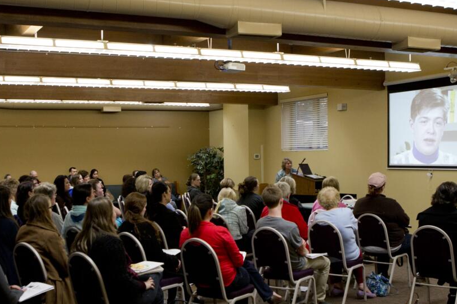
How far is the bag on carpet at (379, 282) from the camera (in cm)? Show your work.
Endpoints: (378, 273), (378, 296)
Actual span ≈ 23.5 cm
Apparent span = 296 - 273 = 23 px
Focal length ≈ 560 px
Distance from the camera = focal length · actual span / apparent span = 560 · 23.5 / 23 = 572.2 cm
